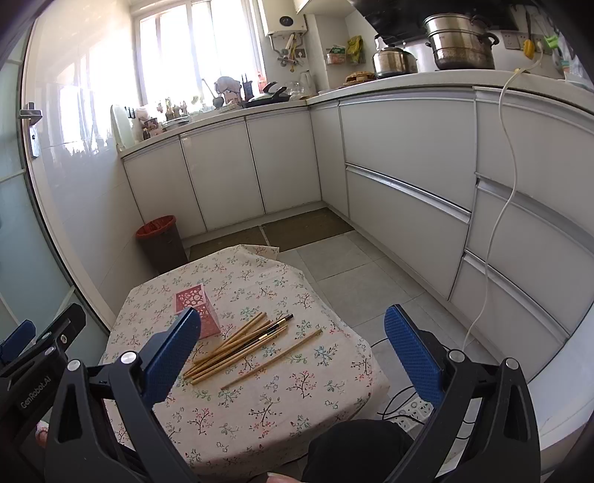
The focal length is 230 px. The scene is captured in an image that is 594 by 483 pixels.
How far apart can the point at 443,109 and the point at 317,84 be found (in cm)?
146.0

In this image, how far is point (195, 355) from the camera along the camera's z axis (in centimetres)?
43.8

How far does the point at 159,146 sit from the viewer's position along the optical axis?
1.089 meters

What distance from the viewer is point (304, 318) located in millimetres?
499

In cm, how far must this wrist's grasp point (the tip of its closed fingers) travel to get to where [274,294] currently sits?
46.5

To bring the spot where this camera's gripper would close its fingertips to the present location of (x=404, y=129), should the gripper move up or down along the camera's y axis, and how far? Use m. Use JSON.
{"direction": "up", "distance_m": 0.415}

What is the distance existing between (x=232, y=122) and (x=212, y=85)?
0.785 metres

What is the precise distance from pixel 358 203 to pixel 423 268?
48.7 cm

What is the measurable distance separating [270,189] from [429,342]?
4.714 feet

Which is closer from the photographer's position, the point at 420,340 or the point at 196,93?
the point at 420,340

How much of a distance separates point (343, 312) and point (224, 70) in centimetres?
201.3

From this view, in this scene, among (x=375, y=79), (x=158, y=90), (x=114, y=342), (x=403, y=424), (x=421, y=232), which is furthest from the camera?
(x=158, y=90)

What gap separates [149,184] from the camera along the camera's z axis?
1.171m

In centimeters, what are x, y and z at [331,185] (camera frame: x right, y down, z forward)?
(22.8, -36.3, 133.7)

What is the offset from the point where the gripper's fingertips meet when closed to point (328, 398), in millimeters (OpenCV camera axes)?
(59, 224, 196)

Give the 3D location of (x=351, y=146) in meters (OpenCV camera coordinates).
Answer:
(0.269, -0.458, 0.971)

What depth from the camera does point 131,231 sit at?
41.98 inches

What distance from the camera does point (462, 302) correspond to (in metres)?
0.569

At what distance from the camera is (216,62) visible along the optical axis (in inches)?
55.55

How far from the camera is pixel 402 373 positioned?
0.555 metres

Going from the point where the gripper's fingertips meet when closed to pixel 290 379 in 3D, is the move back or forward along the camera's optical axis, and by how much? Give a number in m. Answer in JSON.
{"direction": "forward", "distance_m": 0.243}

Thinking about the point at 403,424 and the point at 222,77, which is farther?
the point at 222,77

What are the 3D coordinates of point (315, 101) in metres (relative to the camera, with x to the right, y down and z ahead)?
(0.122, -0.812, 1.110)

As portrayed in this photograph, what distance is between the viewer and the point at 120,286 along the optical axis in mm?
827

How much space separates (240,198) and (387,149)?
955 mm

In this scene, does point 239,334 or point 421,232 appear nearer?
point 239,334

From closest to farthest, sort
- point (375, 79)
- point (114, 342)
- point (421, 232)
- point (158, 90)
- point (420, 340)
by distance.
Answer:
point (420, 340) < point (114, 342) < point (421, 232) < point (375, 79) < point (158, 90)
